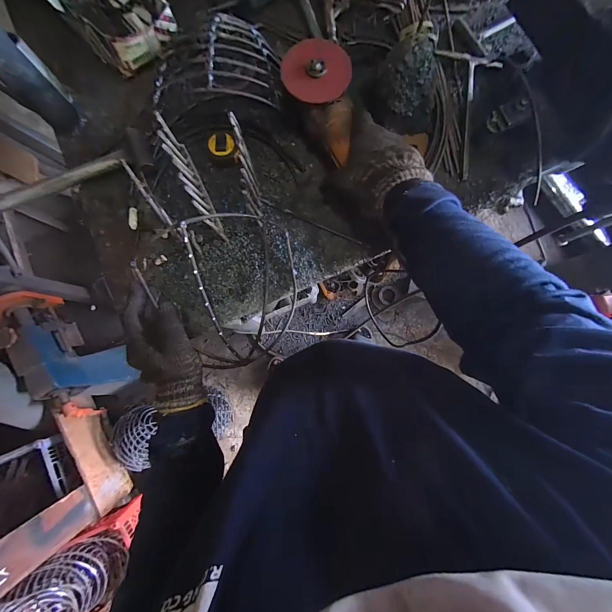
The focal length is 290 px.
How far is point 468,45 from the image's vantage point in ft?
1.66

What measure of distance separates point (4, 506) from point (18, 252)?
946mm

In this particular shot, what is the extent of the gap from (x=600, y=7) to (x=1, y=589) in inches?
62.77

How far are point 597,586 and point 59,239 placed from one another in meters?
1.74

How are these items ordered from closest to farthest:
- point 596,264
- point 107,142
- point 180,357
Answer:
1. point 180,357
2. point 107,142
3. point 596,264

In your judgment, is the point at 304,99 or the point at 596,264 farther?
the point at 596,264

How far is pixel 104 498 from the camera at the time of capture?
1.04 metres

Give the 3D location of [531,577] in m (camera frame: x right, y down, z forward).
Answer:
(0.091, 0.110, 0.115)

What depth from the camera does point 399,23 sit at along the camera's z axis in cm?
48.6

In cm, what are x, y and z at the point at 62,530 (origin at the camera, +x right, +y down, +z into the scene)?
(-76.3, 70.2, 89.5)

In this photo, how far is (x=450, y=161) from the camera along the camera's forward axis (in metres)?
0.48

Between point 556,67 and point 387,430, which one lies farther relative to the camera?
point 556,67

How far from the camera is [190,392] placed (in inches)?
14.80

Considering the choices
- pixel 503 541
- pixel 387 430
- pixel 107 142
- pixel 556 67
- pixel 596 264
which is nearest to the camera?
pixel 503 541

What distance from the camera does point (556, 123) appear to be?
426 millimetres

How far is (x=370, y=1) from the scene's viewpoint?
48.3 centimetres

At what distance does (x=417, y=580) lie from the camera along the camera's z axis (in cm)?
13.0

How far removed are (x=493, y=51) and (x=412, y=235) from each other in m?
0.43

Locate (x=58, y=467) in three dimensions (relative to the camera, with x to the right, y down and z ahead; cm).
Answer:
(-91.2, 59.5, 105.3)

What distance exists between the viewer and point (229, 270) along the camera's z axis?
46.0 centimetres

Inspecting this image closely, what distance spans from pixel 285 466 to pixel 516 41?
2.435 ft

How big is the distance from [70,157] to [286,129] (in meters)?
0.38

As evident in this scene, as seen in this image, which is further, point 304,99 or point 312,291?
point 312,291
